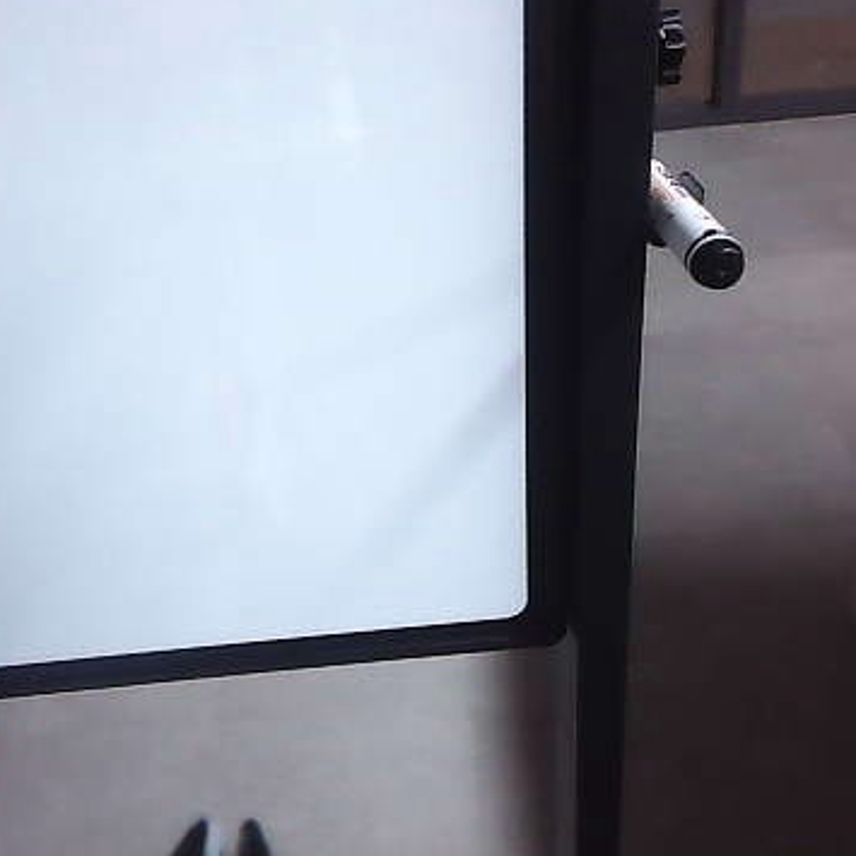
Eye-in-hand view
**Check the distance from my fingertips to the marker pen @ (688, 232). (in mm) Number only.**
284

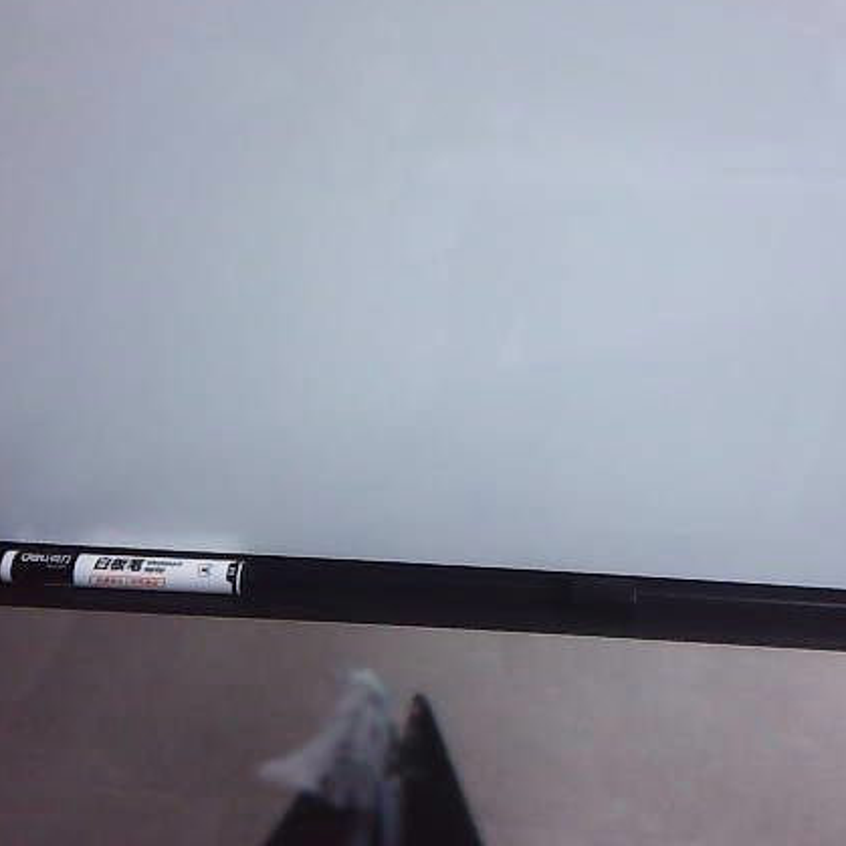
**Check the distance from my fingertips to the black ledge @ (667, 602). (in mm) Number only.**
384

